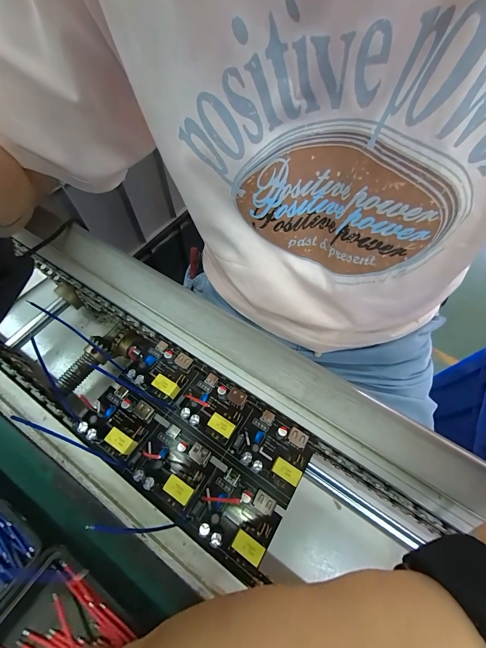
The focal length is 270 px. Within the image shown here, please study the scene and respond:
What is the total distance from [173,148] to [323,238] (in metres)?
0.142

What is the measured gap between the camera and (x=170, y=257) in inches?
35.29

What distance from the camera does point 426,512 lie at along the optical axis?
0.586 ft

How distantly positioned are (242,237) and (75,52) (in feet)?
0.568

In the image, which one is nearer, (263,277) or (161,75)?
(161,75)

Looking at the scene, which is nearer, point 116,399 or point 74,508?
point 74,508

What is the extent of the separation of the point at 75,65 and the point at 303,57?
161 millimetres

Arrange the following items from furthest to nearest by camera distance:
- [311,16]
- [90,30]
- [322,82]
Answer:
[90,30] → [322,82] → [311,16]

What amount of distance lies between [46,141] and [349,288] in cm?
28.2

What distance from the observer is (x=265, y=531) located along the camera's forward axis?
0.169m

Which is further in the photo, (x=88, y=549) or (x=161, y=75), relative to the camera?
(x=161, y=75)

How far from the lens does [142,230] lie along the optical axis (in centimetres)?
74.2

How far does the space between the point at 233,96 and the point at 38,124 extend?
6.16 inches

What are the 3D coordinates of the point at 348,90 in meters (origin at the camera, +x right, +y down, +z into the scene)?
(0.065, -0.143, 0.168)

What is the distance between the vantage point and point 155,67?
0.587ft

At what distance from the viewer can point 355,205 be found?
192mm

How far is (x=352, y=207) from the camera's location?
0.640ft

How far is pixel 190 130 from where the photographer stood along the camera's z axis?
19.9cm

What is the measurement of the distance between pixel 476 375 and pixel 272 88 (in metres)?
0.889

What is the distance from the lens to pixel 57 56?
189mm

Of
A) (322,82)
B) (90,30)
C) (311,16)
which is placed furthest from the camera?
(90,30)

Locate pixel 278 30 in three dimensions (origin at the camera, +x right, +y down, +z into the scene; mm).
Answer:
(21, -171, 160)

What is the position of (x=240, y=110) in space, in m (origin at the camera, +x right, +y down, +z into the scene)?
(-0.002, -0.143, 0.184)
